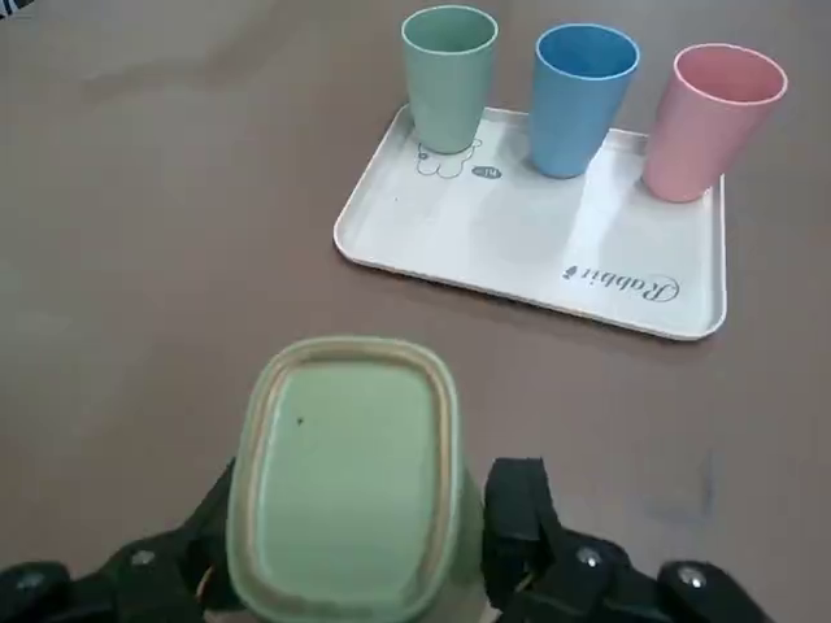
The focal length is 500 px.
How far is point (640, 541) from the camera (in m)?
0.287
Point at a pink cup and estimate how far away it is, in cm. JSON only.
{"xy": [725, 87], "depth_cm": 39.8}
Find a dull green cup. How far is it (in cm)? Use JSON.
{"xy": [448, 39], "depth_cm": 44.0}
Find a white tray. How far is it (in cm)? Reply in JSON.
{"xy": [587, 245], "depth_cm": 41.0}
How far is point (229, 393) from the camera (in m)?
0.345
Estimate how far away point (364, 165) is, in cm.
47.3
